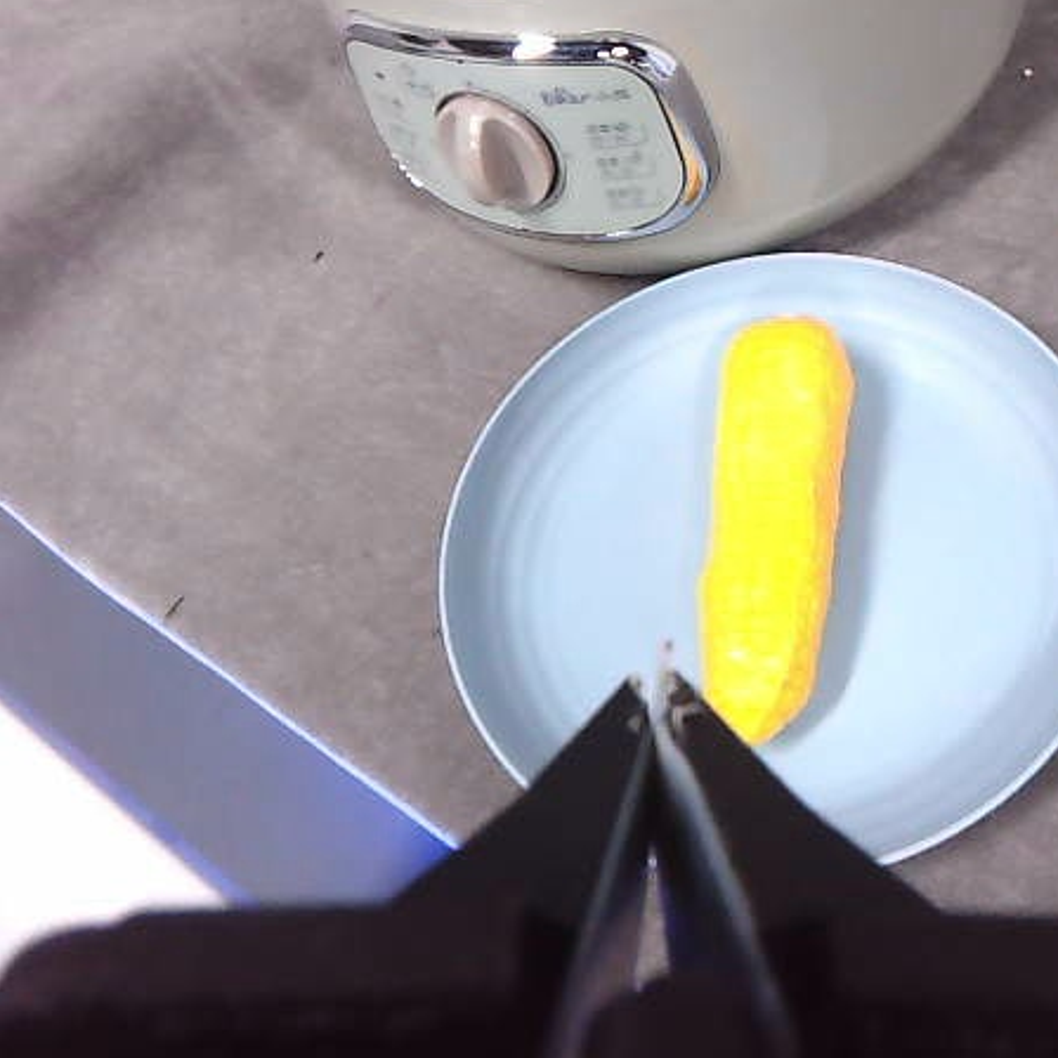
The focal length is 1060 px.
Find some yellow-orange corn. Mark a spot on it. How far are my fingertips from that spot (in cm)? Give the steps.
Where the fingertips would meet: pixel (655, 702), depth ≈ 13.4 cm
Yellow-orange corn: pixel (780, 518), depth ≈ 29.8 cm
Ahead = object depth - fingertip depth = 29.8 - 13.4 = 16.4 cm
Right of the fingertips ≈ 3.5 cm
Down from the fingertips ≈ -2.0 cm
Distance = √(ahead² + right² + down²) = √(16.4² + 3.5² + (-2.0)²) = 16.9 cm
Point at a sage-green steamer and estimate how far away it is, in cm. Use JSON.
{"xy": [853, 79], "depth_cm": 31.5}
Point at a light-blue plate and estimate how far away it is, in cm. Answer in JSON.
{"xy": [995, 527], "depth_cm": 31.4}
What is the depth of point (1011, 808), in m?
0.281
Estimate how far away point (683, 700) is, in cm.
12.1
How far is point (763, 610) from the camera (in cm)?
28.5
